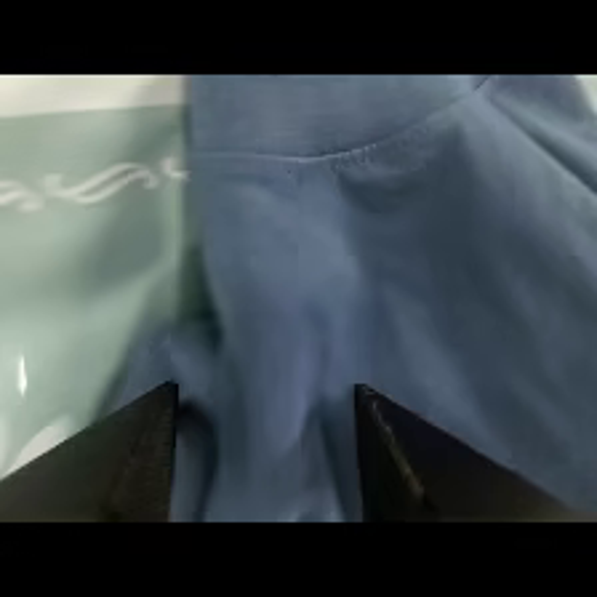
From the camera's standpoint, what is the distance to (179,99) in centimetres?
18.1

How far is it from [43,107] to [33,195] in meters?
0.021

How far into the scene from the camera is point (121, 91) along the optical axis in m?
0.166

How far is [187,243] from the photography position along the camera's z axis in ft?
0.662

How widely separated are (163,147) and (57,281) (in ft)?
0.158

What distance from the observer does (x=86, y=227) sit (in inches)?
6.79

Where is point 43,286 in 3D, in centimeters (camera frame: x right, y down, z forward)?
(-6.2, -0.6, 16.9)

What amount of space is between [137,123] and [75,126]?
0.061 ft

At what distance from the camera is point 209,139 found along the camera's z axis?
196 millimetres

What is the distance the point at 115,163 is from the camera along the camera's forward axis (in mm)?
172

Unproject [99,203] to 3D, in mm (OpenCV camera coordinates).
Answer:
(-48, -28, 173)

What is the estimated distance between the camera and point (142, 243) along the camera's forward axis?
18.9 cm

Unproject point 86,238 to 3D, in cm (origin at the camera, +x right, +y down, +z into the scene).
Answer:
(-5.2, -1.9, 17.4)

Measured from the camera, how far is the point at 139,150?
177 mm

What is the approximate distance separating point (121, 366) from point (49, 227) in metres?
0.053

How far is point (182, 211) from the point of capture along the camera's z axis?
7.70 inches

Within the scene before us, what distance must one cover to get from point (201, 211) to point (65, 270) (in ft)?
0.160
